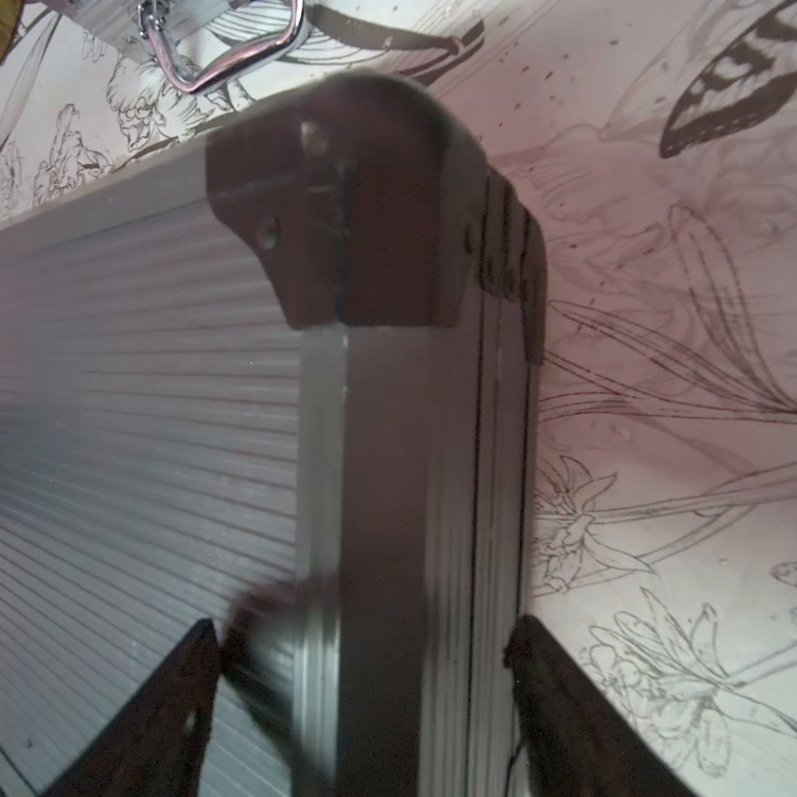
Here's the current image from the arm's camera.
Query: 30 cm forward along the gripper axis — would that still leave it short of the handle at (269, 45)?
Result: no
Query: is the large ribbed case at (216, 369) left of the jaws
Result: yes
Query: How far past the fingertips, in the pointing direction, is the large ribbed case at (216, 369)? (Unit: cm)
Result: 2.5 cm forward.
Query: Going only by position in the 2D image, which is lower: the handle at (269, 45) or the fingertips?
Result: In the 2D image, the fingertips appear lower than the handle at (269, 45).
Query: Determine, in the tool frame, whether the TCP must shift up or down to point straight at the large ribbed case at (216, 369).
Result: The gripper should go up.
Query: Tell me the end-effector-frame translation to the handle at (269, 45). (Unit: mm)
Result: It's 50 mm to the left, 131 mm up and 203 mm forward.
